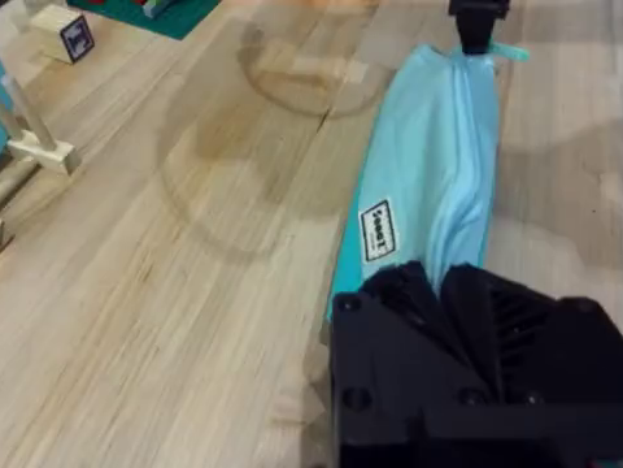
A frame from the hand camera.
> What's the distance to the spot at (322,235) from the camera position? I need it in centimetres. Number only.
30.6
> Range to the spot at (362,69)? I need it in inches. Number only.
15.9
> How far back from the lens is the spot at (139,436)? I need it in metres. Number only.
0.235
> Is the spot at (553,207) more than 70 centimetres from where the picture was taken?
no
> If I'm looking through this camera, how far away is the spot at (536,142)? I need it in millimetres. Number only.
364
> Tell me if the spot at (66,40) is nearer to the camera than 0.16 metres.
no
